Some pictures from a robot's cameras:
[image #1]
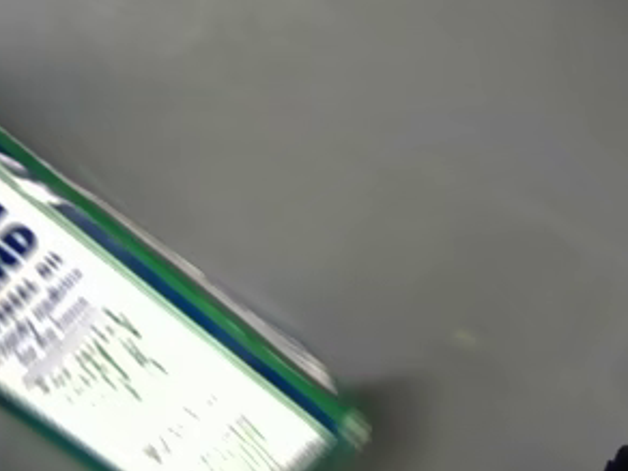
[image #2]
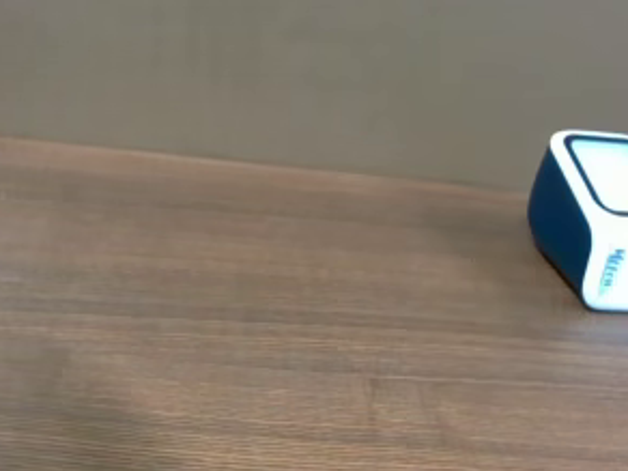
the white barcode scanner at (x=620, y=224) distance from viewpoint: 0.471 m
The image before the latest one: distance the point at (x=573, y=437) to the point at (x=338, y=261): 0.067 m
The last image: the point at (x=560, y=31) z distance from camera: 0.588 m
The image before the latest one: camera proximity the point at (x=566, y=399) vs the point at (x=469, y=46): The point at (x=469, y=46)
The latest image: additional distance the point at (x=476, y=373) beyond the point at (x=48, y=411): 0.080 m
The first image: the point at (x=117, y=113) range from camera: 0.115 m
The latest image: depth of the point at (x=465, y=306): 0.470 m
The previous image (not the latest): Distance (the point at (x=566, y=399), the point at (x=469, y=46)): 0.075 m
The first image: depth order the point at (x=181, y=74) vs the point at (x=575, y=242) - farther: The point at (x=575, y=242)
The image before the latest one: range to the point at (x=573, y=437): 0.150 m
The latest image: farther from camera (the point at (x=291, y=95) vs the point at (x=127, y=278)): The point at (x=291, y=95)
